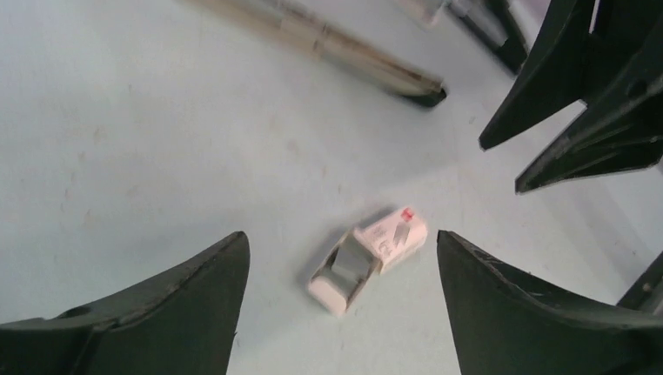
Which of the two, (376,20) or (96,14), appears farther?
(376,20)

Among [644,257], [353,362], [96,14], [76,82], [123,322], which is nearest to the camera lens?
[123,322]

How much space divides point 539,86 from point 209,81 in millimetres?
250

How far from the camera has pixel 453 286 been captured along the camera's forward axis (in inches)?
4.87

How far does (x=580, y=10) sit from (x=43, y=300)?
1.104 feet

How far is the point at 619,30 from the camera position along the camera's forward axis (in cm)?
20.4

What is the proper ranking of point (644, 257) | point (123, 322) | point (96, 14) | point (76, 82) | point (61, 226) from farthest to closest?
1. point (644, 257)
2. point (96, 14)
3. point (76, 82)
4. point (61, 226)
5. point (123, 322)

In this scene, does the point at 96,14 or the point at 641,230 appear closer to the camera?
the point at 96,14

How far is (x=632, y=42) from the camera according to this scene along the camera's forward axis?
200 millimetres

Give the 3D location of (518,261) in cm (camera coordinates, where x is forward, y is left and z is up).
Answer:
(35.4, -18.2, -7.2)

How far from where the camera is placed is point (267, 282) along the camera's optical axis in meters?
0.251

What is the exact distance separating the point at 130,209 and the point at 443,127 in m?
0.313

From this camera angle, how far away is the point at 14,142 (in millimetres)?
235

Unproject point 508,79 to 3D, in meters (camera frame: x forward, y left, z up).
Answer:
(0.526, -0.254, 0.154)

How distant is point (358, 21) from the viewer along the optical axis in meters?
0.444

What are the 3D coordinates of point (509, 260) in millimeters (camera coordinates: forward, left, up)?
(349, -171, -70)

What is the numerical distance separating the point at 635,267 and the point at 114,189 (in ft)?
1.784

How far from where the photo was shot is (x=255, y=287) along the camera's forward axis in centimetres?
24.7

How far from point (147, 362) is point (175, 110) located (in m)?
0.248

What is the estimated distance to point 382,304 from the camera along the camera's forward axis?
0.276 meters

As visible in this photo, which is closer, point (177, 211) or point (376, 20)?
point (177, 211)

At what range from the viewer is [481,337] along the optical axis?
0.324 feet

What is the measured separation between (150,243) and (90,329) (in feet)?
0.630
